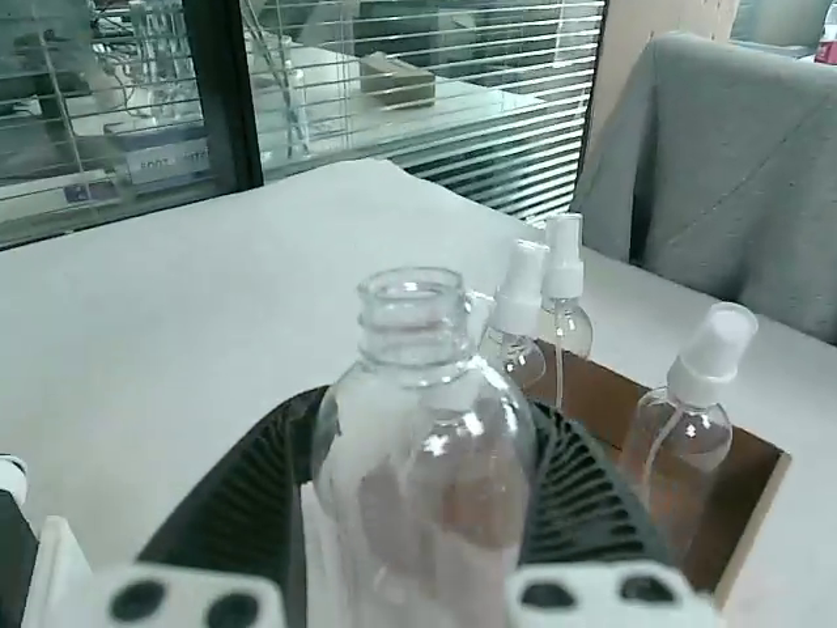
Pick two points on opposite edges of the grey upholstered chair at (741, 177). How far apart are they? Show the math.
True size ~ 23.0 cm
Endpoints: (697, 290), (789, 57)
Size in the image = sqrt((789 - 697)**2 + (290 - 57)**2) = 251 px
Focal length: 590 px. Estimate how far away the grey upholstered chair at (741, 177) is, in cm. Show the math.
Depth = focal length * true size / size in the image = 590 * 23.0 / 251 = 54.1 cm
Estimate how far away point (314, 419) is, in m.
0.12
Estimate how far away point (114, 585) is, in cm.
7.3
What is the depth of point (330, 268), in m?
0.60
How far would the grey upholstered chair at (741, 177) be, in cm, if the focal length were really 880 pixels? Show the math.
Depth = focal length * true size / size in the image = 880 * 23.0 / 251 = 80.6 cm
